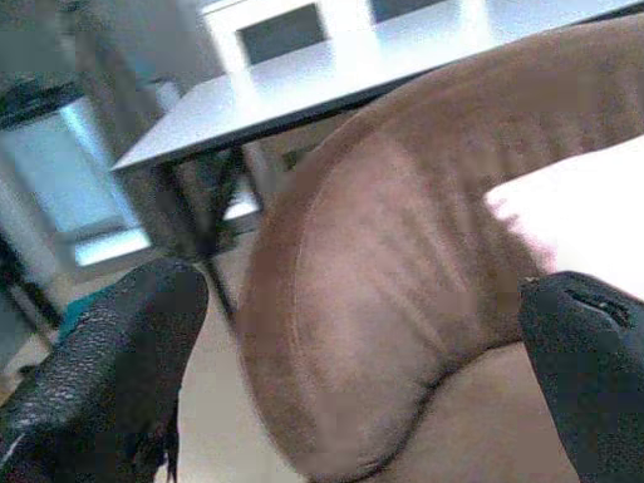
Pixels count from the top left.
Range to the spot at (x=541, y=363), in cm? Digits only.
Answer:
9.4
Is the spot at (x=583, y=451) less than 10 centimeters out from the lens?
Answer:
Yes
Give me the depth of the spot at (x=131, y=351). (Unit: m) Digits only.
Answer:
0.068
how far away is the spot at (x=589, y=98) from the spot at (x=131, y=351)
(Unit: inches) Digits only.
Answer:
27.5
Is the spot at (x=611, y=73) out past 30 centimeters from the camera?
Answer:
Yes
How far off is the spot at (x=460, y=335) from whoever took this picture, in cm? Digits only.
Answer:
68.3
